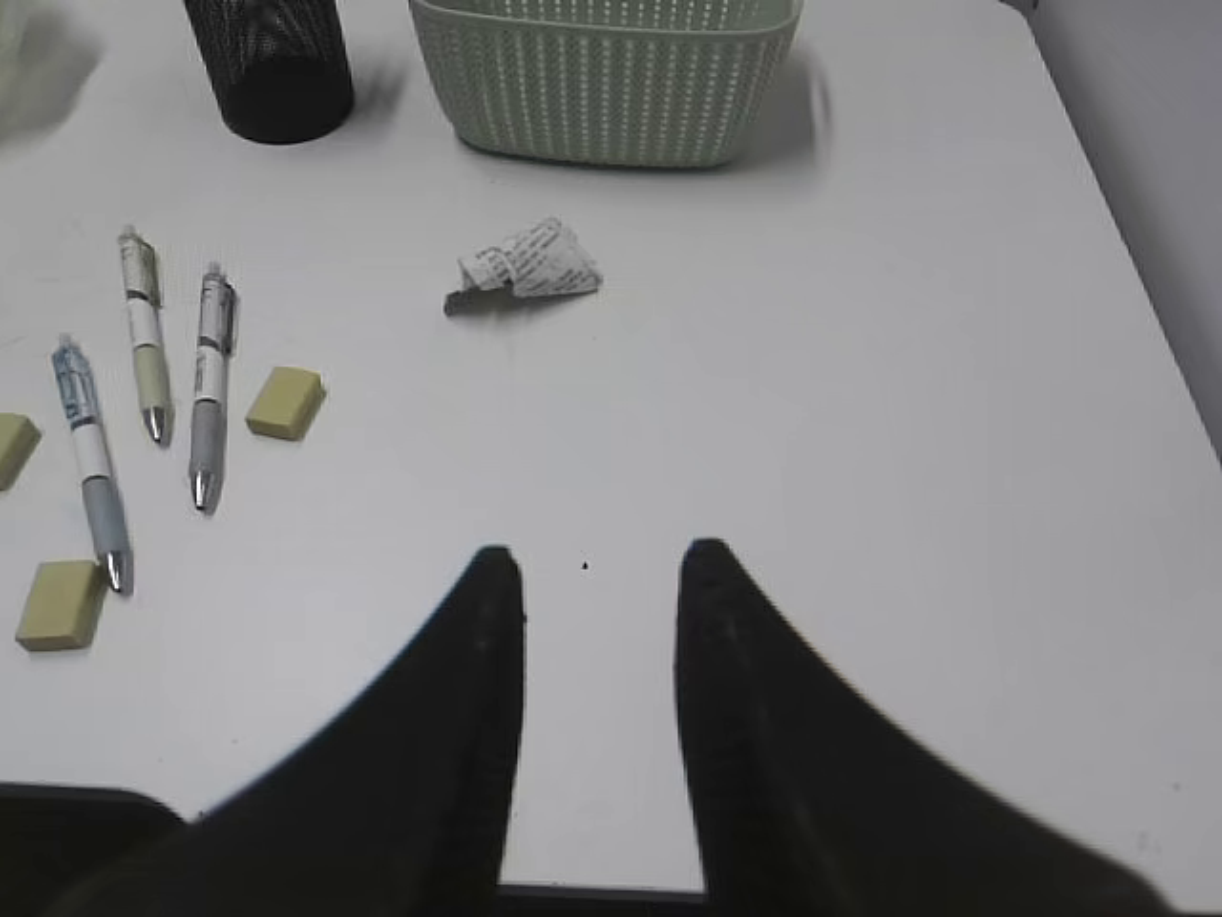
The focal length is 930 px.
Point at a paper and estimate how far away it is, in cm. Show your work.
Pixel: (537, 262)
Edge pixels: (525, 230), (532, 295)
Apparent size = √((532 - 525)² + (295 - 230)²) = 65 px
Physical size ≈ 3.0 cm
Depth = focal length × physical size / apparent size = 930 × 3.0 / 65 = 42.9 cm
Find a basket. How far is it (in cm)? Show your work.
Pixel: (575, 81)
Edge pixels: (434, 84), (768, 84)
Apparent size = 768 - 434 = 334 px
Physical size ≈ 17.1 cm
Depth = focal length × physical size / apparent size = 930 × 17.1 / 334 = 47.6 cm
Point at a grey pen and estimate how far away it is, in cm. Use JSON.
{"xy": [73, 377], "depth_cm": 40.9}
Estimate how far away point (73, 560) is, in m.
0.354
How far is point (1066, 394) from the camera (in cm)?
42.1
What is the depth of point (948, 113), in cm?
54.7
